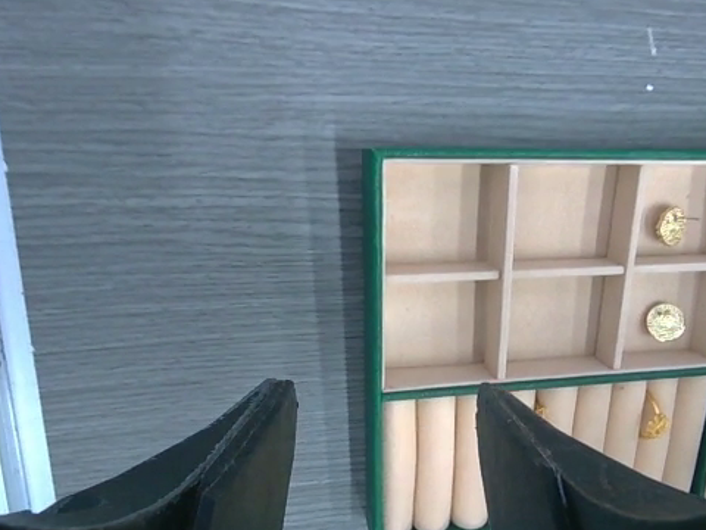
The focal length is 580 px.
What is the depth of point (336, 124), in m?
0.21
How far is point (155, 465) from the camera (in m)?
0.09
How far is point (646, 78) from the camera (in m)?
0.24
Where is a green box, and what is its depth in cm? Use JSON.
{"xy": [494, 246], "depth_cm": 22.9}
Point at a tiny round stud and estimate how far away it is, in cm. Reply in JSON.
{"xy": [665, 320], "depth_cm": 25.1}
